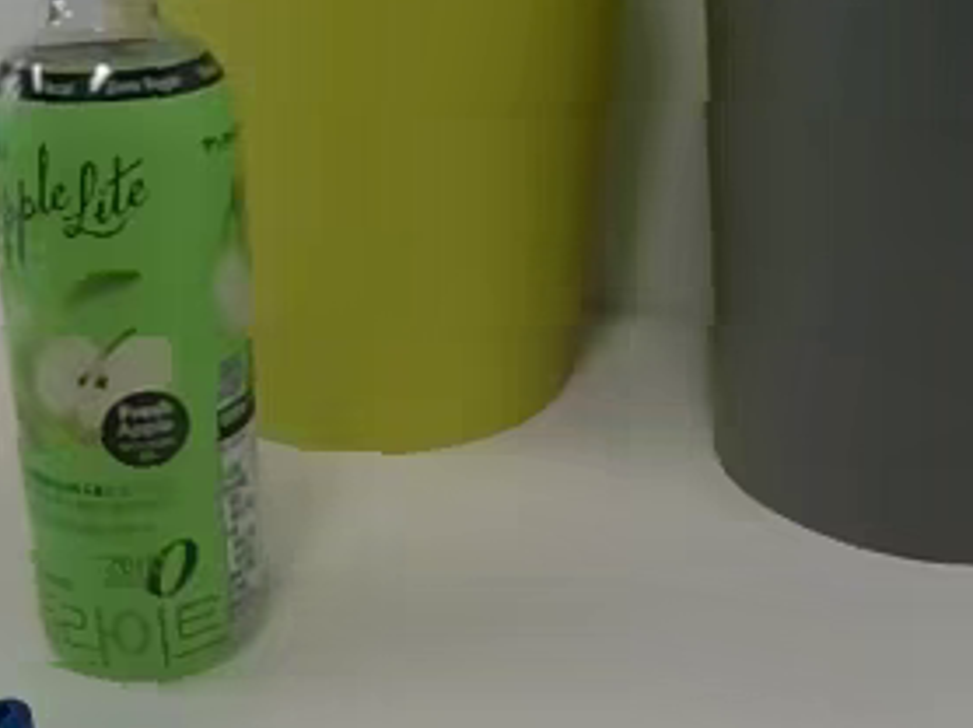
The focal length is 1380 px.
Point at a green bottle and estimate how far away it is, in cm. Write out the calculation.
Position in the image: (113, 173)
Edges: (1, 293), (245, 271)
Span in pixels = √((245 - 1)² + (293 - 271)²) = 245 px
Actual span ≈ 5.9 cm
Depth = focal length · actual span / span in pixels = 1380 · 5.9 / 245 = 33.2 cm
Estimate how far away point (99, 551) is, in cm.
35.4
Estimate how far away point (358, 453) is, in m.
0.507
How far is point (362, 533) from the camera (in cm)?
45.3
